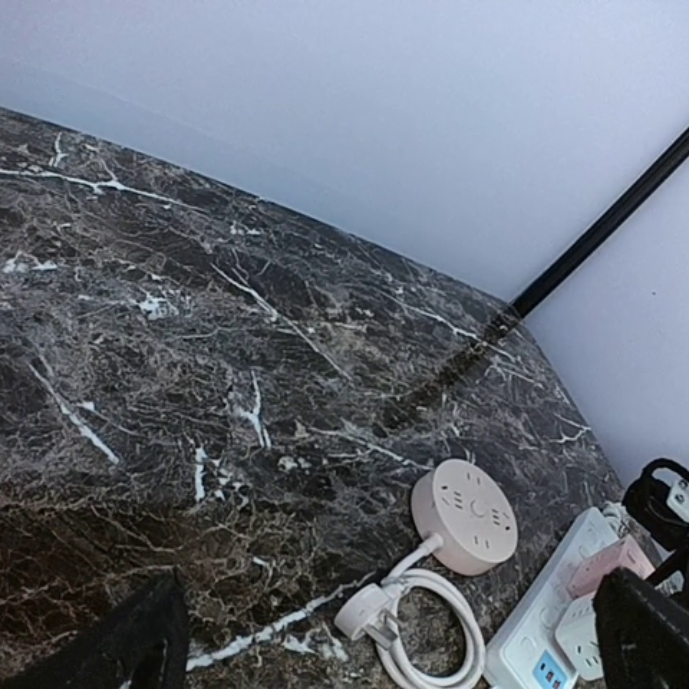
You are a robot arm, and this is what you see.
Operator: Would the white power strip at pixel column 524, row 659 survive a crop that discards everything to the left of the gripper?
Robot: Yes.
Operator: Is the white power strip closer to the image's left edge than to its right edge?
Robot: No.
